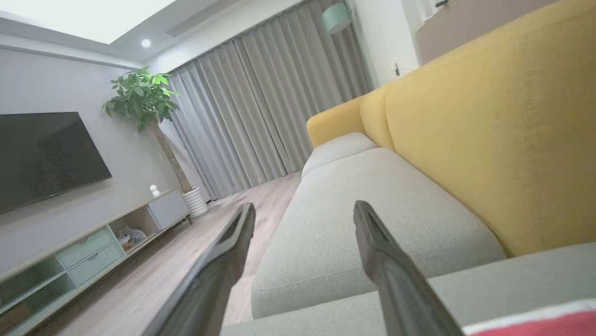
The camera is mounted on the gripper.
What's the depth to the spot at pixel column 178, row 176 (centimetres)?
330.4 centimetres or so.
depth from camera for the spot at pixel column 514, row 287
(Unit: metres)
That's 0.278 metres.
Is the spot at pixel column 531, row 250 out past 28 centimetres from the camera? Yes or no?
yes
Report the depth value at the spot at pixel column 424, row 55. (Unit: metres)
Its depth is about 1.469 metres.
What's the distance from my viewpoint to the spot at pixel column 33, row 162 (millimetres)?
Estimated at 1895 millimetres.
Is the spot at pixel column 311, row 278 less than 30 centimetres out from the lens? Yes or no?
no
